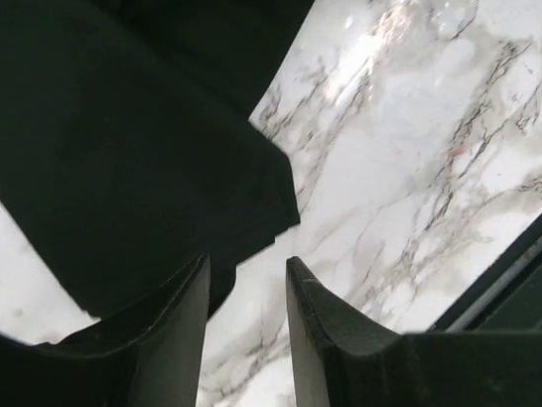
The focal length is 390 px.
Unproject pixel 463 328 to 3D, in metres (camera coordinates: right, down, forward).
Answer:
(0.153, 0.099, 0.307)

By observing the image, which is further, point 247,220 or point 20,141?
point 247,220

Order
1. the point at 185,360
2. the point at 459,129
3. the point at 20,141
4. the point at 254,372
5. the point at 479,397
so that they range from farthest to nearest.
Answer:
the point at 254,372 → the point at 459,129 → the point at 20,141 → the point at 185,360 → the point at 479,397

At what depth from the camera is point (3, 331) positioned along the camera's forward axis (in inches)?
8.76

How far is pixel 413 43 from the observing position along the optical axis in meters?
0.227

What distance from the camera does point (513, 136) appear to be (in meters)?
0.261

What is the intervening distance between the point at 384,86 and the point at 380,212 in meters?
0.079

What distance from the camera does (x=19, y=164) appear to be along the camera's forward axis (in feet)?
0.627

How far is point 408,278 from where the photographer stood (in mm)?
277

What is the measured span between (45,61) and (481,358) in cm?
20.7

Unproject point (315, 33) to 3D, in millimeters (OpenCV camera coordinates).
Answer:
(24, -92, 213)

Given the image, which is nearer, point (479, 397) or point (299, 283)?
point (479, 397)

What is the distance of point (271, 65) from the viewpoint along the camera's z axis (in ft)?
0.692

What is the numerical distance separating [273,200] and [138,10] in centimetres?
11.9

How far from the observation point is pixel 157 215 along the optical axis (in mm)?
215

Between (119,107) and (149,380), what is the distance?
0.157 metres

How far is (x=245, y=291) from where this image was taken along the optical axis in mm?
251
